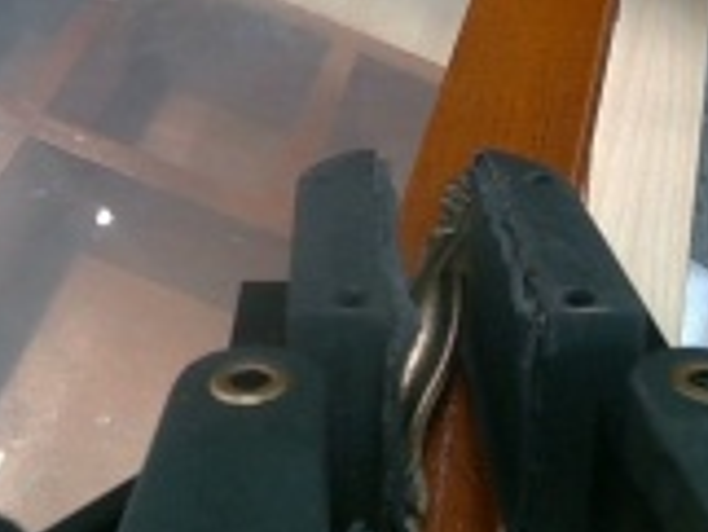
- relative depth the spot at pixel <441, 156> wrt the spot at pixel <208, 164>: -35 mm.
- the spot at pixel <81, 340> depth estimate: 175 mm.
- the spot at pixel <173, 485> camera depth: 63 mm.
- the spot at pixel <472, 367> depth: 97 mm.
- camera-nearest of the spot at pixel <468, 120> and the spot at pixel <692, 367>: The spot at pixel <692, 367>.
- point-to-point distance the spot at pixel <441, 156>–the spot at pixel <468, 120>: 9 mm.
